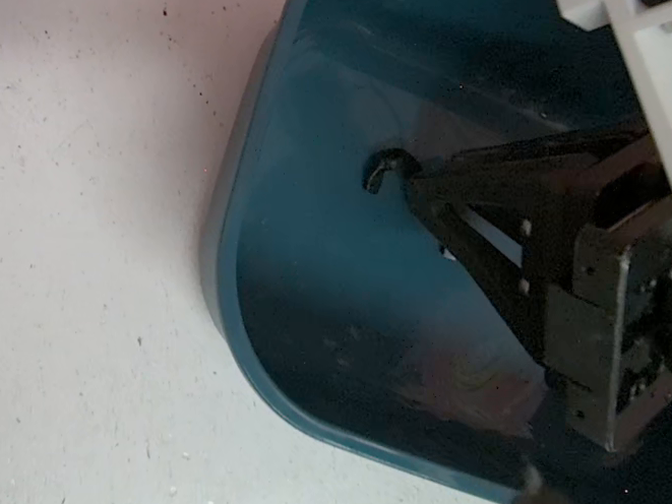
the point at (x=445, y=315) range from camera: 12.3 inches.
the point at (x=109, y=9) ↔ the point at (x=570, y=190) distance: 6.8 inches.
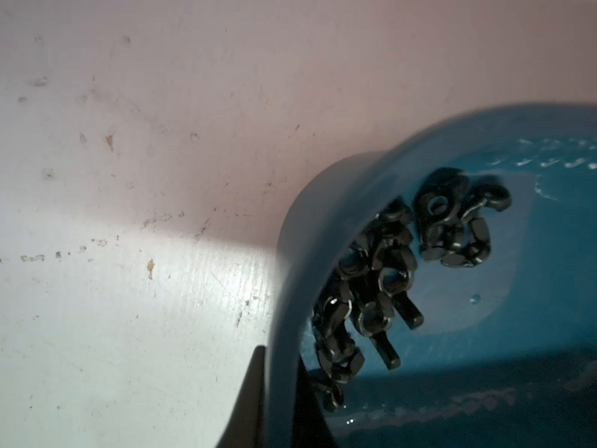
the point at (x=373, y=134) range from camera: 5.0 inches.
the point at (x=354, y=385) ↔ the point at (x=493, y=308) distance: 3.6 inches.
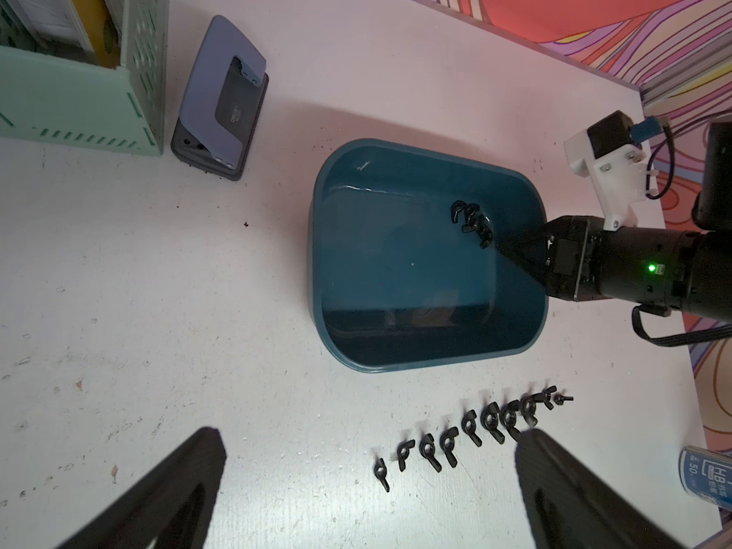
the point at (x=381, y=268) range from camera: 12.5 inches.
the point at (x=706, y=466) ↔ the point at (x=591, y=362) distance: 8.9 inches.
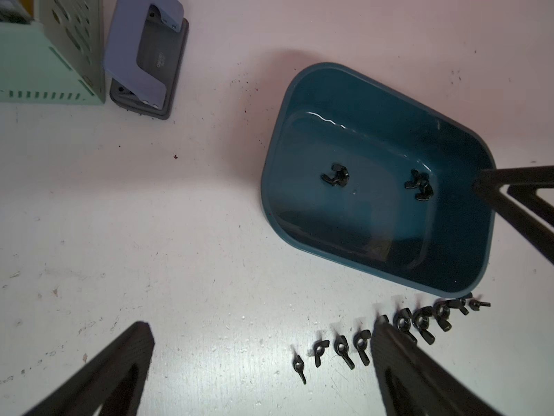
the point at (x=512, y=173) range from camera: 6.9 inches.
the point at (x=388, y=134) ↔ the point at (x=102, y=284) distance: 13.5 inches.
